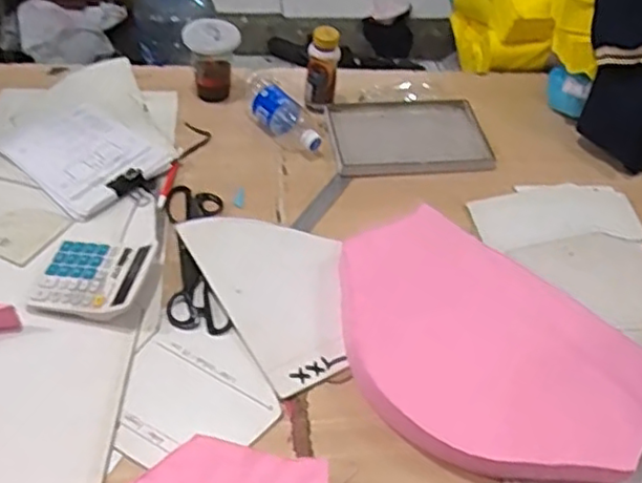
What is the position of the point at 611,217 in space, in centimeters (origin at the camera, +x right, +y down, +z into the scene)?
(44.8, -3.6, 105.7)

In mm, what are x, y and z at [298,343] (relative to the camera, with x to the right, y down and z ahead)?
(-28, 128, 855)

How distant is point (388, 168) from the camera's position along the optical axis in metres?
1.082

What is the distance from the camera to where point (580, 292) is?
0.958 meters

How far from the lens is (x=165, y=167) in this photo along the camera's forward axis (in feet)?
3.485

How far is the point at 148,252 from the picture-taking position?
89.8 cm

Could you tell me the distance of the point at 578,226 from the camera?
104.2 centimetres

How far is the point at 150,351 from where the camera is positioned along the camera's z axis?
836 millimetres

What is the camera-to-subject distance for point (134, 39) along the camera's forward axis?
8.185 ft

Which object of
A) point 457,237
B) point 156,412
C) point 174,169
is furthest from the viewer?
point 174,169

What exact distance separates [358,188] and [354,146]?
94mm

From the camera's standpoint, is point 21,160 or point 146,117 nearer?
point 21,160

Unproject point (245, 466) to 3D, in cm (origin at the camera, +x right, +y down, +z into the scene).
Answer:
(-7.7, 23.0, 70.0)

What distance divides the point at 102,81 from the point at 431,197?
636mm

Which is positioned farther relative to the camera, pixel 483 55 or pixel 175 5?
pixel 175 5

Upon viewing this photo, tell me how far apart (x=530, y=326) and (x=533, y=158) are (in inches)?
17.70

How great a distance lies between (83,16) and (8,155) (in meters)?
1.520

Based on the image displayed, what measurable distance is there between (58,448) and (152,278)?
0.241 meters

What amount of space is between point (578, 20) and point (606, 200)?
12.47 inches

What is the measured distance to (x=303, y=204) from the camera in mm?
1047

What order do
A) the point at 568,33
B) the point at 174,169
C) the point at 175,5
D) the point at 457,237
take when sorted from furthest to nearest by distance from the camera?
the point at 175,5 → the point at 568,33 → the point at 174,169 → the point at 457,237

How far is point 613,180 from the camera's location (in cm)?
118.6
